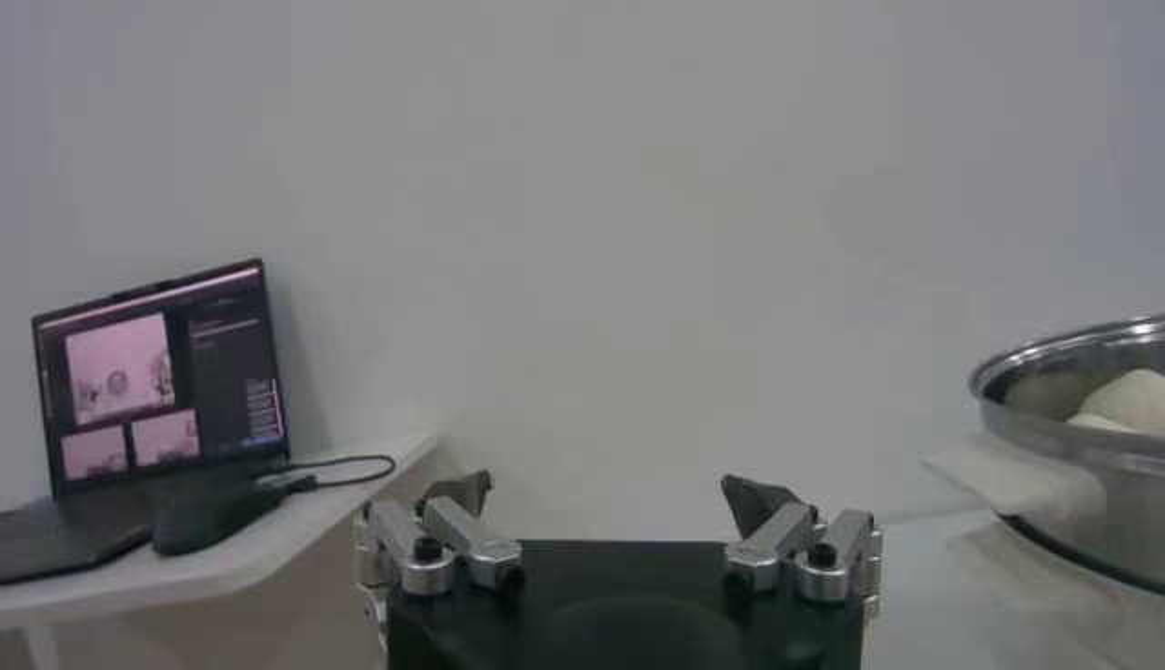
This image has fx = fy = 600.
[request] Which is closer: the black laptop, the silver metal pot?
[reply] The silver metal pot.
